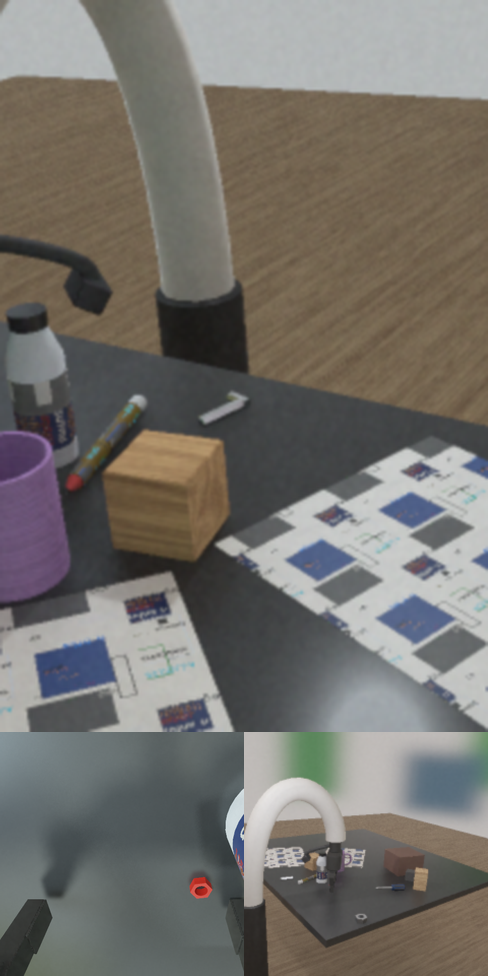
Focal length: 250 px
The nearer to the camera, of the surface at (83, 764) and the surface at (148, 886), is the surface at (83, 764).
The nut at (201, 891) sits 0.126 m from the camera.
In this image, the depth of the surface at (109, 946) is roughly 0.164 m.
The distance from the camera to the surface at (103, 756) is 0.099 m.
